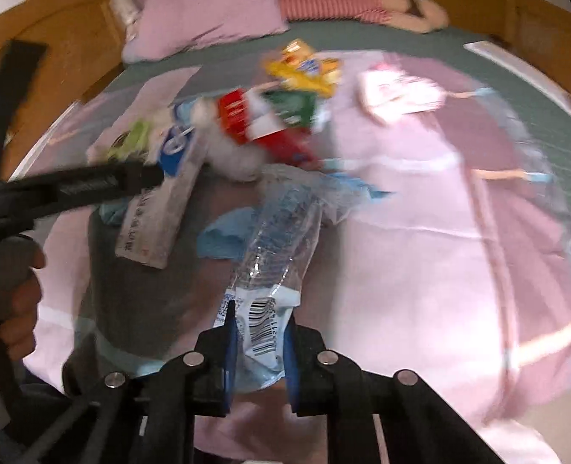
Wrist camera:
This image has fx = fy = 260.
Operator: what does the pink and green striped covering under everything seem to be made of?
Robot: woven fabric
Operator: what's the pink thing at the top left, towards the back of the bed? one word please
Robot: pillow
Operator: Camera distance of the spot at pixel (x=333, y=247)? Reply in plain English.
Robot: The depth of the spot at pixel (x=333, y=247) is 201 mm.
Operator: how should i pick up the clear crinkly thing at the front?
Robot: pinch it gently near the middle so the thin plastic doesn't tear or slip.
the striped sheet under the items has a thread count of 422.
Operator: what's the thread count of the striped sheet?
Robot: the striped sheet has a thread count of 422.
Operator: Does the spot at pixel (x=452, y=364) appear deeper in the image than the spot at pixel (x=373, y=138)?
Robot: no
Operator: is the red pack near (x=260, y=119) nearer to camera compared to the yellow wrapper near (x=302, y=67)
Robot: yes
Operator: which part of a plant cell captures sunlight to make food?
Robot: the chloroplast
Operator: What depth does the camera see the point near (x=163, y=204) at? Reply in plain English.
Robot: Seen from the camera, the point near (x=163, y=204) lies at a depth of 203 mm.
